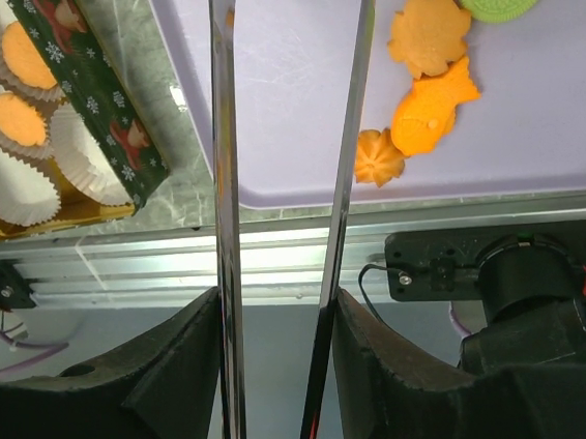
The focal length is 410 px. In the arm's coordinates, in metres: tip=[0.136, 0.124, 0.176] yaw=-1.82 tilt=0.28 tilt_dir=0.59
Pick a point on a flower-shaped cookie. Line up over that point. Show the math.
Flower-shaped cookie: at (430, 30)
Going straight down, the gripper lands at: (277, 296)
Offset right in the image ~ 0.047 m
Offset up in the image ~ 0.062 m
Image right, in the arm's axes = (cos(yaw), sin(yaw)) = (cos(-1.82), sin(-1.82)) = (-0.247, -0.969)
Image up, in the arm's axes = (-sin(yaw), cos(yaw)) = (0.969, -0.247)
Move = offset right * image right + offset up * image up = 0.047 * (-0.247, -0.969) + 0.062 * (0.969, -0.247) = (0.048, -0.061) m
New position = tip + move = (0.136, 0.124) + (0.048, -0.061) = (0.184, 0.063) m
Distance to move = sqrt(0.048**2 + (-0.061)**2) = 0.078 m
Lined up before moving (within 0.02 m)? 0.078 >= 0.02, so no
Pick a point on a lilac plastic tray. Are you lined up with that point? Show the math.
Lilac plastic tray: at (537, 134)
Going straight down, the gripper lands at: (277, 296)
Offset right in the image ~ 0.126 m
Offset up in the image ~ 0.002 m
Image right, in the arm's axes = (cos(yaw), sin(yaw)) = (cos(-1.82), sin(-1.82)) = (-0.247, -0.969)
Image up, in the arm's axes = (-sin(yaw), cos(yaw)) = (0.969, -0.247)
Move = offset right * image right + offset up * image up = 0.126 * (-0.247, -0.969) + 0.002 * (0.969, -0.247) = (-0.029, -0.123) m
New position = tip + move = (0.136, 0.124) + (-0.029, -0.123) = (0.107, 0.001) m
Distance to move = sqrt((-0.029)**2 + (-0.123)**2) = 0.126 m
Lined up (within 0.02 m)? 0.126 >= 0.02, so no
